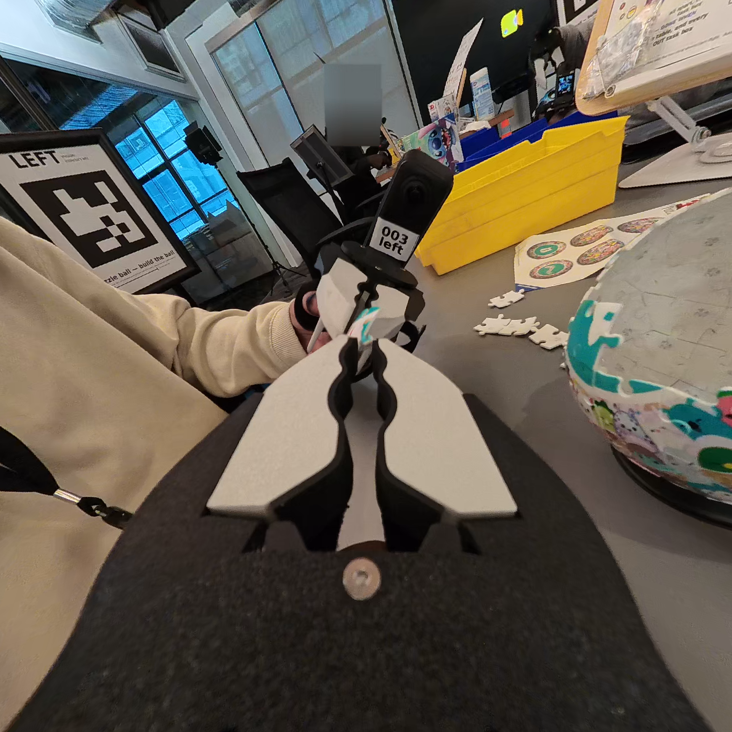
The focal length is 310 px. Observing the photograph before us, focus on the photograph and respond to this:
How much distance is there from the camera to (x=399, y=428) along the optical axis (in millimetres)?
82

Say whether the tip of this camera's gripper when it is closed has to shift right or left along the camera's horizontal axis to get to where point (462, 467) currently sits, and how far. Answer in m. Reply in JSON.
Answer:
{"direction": "right", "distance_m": 0.023}

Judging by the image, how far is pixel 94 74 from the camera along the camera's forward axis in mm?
2642

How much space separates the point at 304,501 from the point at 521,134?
1133mm

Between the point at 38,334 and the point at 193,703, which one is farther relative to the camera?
the point at 38,334

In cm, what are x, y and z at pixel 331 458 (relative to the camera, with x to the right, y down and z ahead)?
(-0.8, 2.2, 7.3)

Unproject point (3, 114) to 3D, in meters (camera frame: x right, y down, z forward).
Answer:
(-3.207, -2.226, 2.715)

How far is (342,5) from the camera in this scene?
11.819 feet

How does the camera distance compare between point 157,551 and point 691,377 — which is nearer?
point 157,551

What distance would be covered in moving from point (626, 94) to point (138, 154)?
5.714 m

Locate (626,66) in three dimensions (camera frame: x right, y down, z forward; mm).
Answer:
(321, -369, 379)

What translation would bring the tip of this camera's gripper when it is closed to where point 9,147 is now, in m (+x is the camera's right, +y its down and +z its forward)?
(-0.586, -0.349, 0.363)

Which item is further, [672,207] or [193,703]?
[672,207]

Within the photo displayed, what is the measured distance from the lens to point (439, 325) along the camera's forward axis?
1.261ft

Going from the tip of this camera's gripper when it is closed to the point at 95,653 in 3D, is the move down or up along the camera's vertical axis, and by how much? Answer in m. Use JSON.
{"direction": "down", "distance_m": 0.052}

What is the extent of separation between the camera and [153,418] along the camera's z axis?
312 mm

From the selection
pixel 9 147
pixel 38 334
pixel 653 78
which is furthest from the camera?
pixel 9 147

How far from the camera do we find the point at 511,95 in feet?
9.722

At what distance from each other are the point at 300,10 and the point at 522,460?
5.623m

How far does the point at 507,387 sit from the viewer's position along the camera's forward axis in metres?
0.258

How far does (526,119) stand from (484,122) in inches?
100.35

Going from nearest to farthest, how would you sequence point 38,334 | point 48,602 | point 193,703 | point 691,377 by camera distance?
point 193,703
point 691,377
point 48,602
point 38,334

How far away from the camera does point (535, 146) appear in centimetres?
56.3

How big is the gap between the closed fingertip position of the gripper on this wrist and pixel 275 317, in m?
0.225

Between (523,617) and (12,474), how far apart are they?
31.7 cm

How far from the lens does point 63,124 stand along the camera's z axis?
3.357 metres

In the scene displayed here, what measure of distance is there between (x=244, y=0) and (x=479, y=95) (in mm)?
3649
